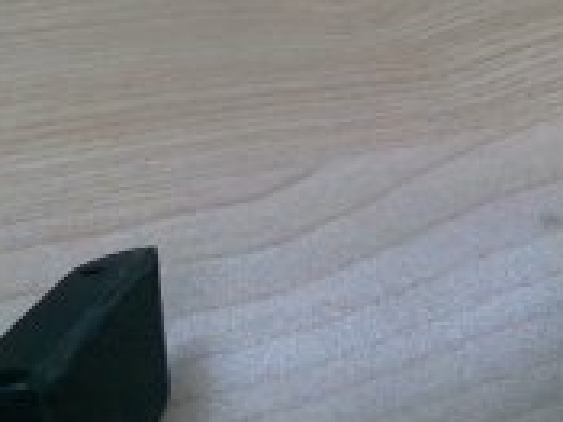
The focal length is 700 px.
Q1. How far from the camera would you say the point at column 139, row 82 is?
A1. 14.0cm.

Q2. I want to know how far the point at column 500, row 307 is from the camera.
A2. 11.0cm.

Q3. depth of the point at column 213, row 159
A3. 12.9cm.

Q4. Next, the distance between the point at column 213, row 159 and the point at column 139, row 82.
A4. 2.4cm.

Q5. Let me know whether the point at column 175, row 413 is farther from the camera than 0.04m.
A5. Yes.

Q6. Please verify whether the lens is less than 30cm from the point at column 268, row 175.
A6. Yes.

